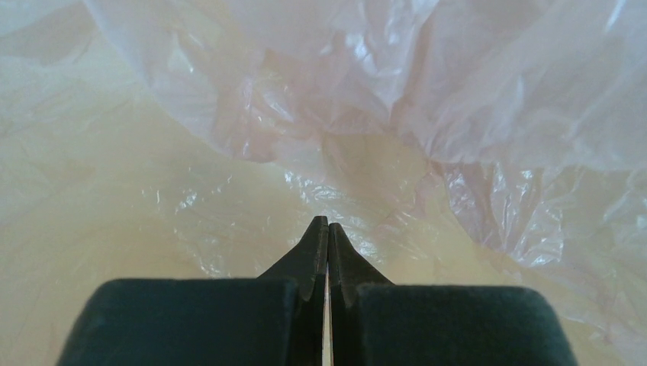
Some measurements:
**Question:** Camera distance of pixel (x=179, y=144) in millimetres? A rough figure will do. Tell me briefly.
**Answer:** Around 183 millimetres.

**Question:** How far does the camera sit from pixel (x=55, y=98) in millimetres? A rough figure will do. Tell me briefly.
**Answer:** Depth: 166 millimetres.

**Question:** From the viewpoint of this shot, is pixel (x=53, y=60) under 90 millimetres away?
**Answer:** no

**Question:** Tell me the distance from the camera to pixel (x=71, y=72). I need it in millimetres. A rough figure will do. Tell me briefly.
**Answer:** Close to 172 millimetres.

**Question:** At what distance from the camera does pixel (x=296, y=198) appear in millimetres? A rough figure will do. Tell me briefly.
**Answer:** Around 170 millimetres.

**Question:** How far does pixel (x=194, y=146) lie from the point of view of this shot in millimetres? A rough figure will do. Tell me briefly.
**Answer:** About 183 millimetres.

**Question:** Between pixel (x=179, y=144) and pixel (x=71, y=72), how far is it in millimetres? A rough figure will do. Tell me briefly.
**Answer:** Approximately 65 millimetres.

